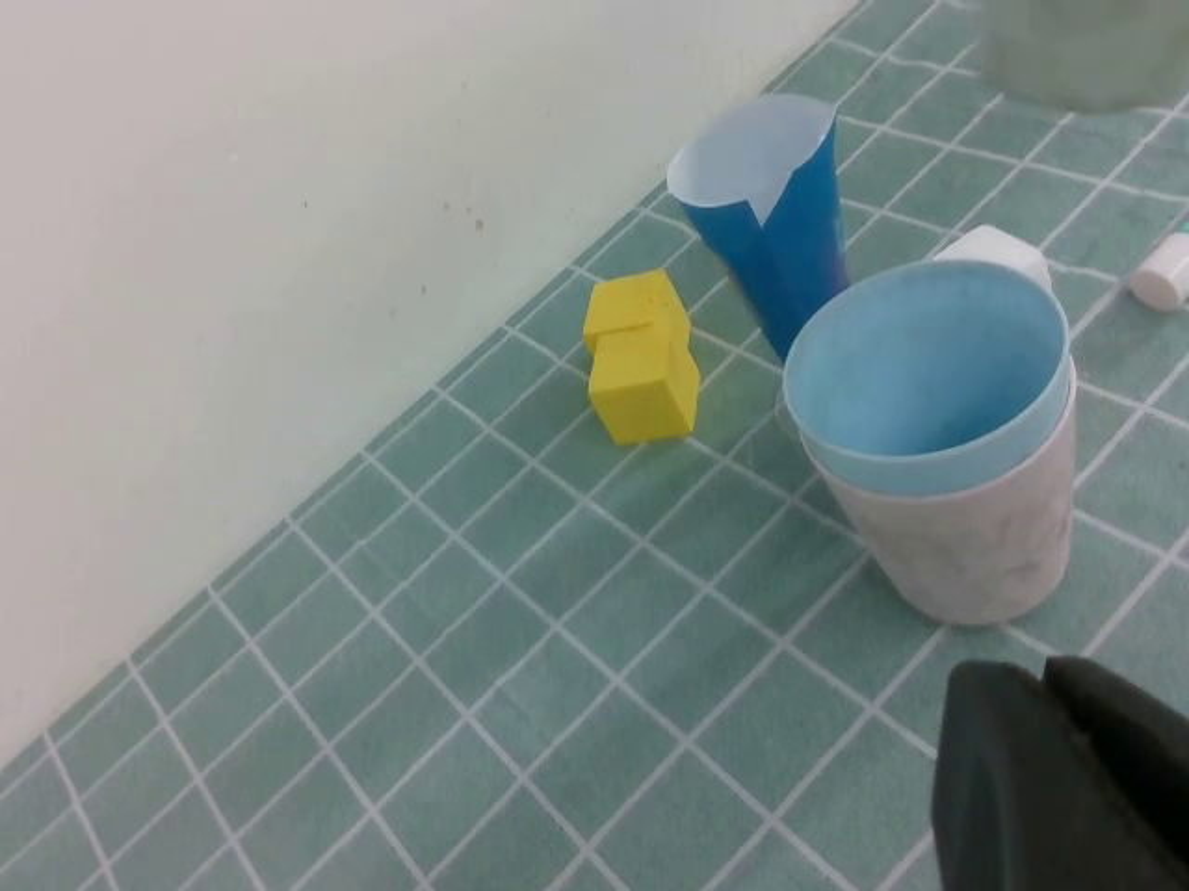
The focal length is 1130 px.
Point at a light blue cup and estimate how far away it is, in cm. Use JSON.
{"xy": [926, 379], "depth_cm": 37.0}
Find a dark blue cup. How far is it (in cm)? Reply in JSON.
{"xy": [753, 184], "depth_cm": 38.0}
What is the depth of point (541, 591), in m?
0.470
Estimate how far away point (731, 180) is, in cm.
38.6
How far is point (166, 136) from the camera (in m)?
0.467
